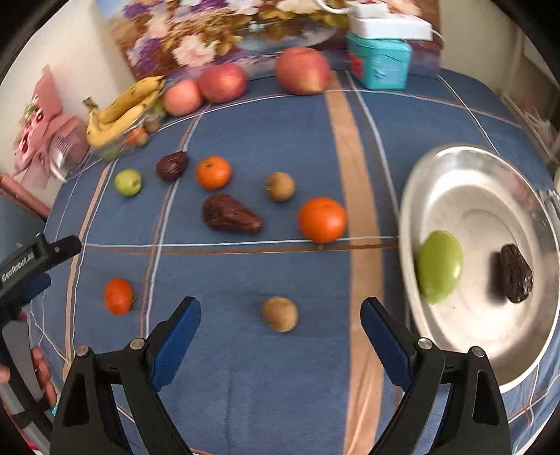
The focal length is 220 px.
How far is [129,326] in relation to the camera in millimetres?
182

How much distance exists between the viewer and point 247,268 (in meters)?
0.178

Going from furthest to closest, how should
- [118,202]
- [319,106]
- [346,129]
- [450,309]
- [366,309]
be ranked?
[118,202], [319,106], [346,129], [450,309], [366,309]

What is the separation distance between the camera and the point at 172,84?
0.980ft

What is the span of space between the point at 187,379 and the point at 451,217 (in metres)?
0.282

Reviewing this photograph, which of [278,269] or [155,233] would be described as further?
[155,233]

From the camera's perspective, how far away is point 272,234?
184mm

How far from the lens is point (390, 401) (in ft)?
0.367

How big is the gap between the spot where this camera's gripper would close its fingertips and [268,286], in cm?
4.0

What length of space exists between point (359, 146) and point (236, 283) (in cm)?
17.6

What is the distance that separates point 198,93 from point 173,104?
4.6 centimetres

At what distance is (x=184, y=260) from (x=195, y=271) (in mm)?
19

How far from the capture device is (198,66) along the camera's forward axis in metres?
0.275

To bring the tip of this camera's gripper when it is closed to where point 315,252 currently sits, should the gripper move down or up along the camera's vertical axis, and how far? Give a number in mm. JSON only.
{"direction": "up", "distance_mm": 27}

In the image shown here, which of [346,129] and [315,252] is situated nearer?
[315,252]

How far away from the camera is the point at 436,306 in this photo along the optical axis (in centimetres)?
13.0

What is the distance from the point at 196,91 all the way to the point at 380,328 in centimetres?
38.9

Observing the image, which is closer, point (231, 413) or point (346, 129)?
point (231, 413)

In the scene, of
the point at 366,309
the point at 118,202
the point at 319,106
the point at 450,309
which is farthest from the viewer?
the point at 118,202

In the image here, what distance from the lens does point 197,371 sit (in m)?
0.152

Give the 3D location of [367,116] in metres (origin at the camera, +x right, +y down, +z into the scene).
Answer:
(0.104, -0.145, 0.205)

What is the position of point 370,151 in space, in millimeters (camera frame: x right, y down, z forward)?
(91, -88, 186)

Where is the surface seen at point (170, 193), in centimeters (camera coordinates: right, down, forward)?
(-13.1, -5.7, 23.4)

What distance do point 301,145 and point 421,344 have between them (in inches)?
8.03

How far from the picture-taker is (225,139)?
241 mm

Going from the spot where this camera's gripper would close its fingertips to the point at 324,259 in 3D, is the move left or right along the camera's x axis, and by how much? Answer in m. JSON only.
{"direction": "right", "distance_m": 0.035}

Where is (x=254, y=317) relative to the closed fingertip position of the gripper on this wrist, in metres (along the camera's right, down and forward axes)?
(-0.020, 0.024, 0.032)
